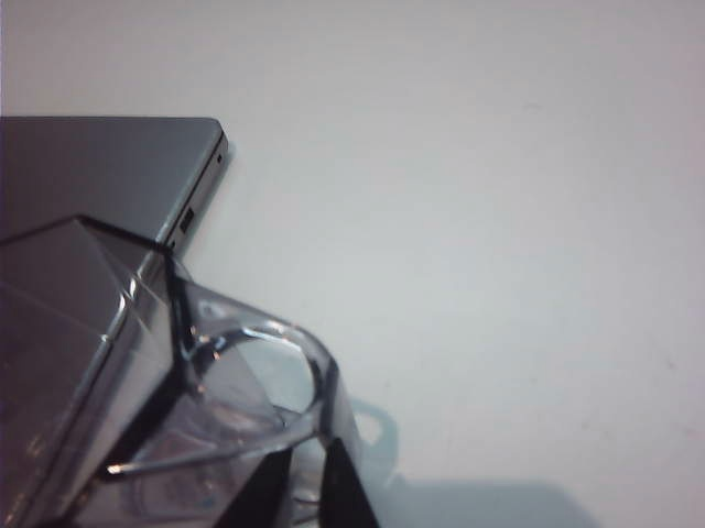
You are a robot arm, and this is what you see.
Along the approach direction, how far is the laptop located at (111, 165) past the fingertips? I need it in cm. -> 19.6 centimetres
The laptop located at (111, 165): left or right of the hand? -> left
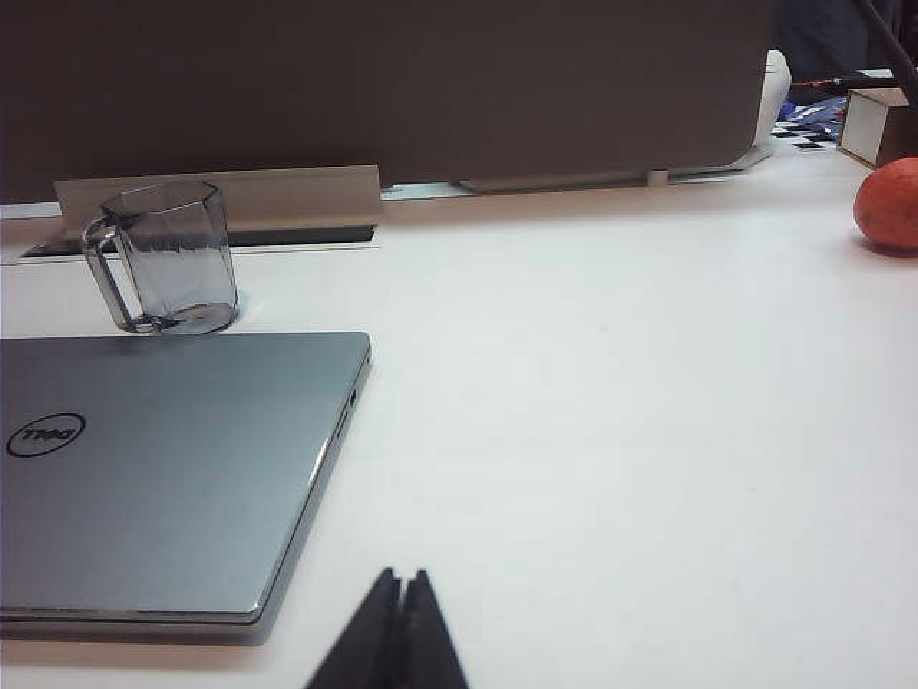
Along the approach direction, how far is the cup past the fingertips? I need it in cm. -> 36.3 centimetres
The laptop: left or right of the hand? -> left
